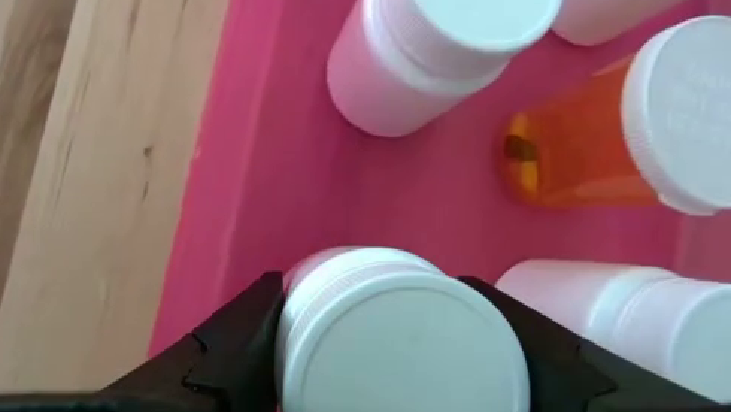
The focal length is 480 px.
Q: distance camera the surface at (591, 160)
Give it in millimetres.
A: 133 millimetres.
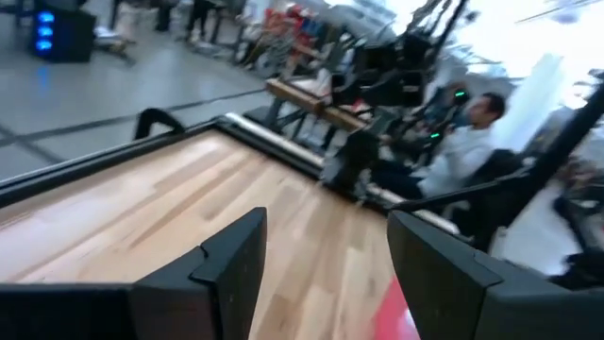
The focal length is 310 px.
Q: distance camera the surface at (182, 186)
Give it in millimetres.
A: 519 millimetres.
